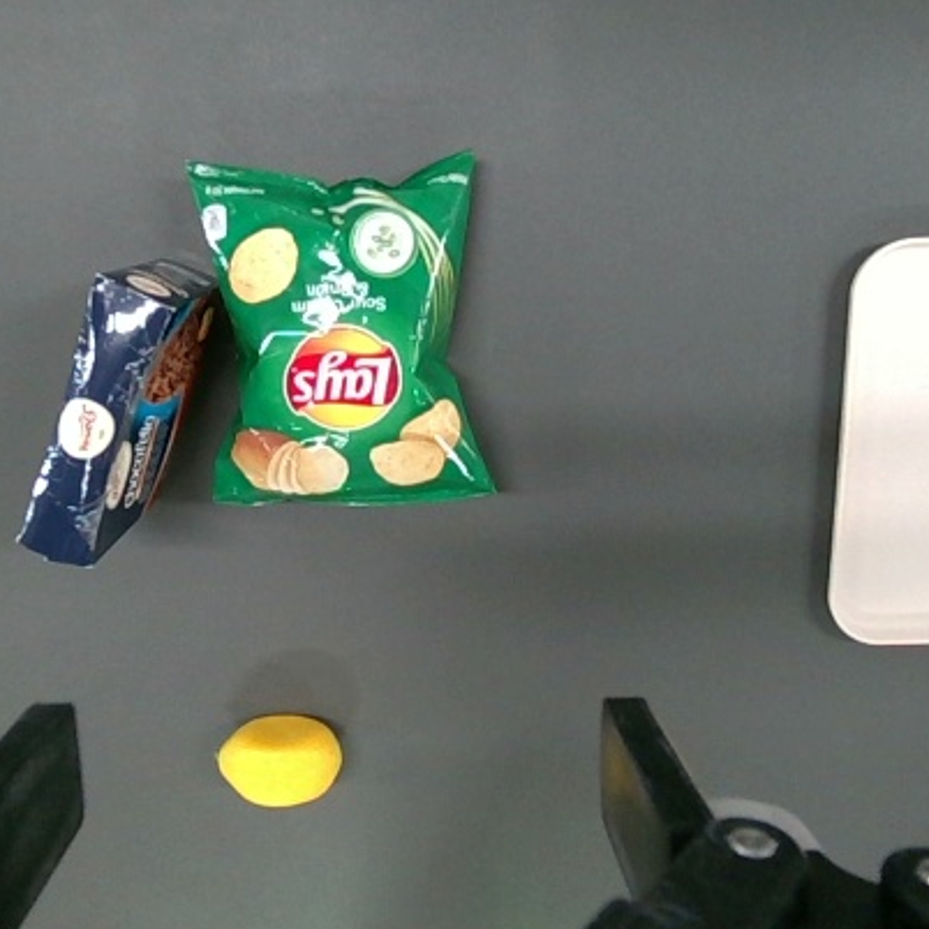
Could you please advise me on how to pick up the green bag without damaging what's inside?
Please grip it gently by a sealed edge and avoid squeezing the middle, so that the contents don't get crushed.
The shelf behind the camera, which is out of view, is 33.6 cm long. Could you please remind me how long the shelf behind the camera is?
The shelf behind the camera is 33.6 cm long.
Measure how far the lemon near x=283, y=763 and the chip bag near x=345, y=333 are from each other. Use cm.
28.4
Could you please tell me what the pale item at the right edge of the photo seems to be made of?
It seems to be made of smooth, hard plastic.
I'm about to grab the lemon near x=283, y=763. How wide is it (cm)?
5.9
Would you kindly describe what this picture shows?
Seen from above, a grey surface holds a green Lay's chip bag, a dark blue box, a yellow lemon and part of a pale tray, with black gripper parts at the bottom edge.
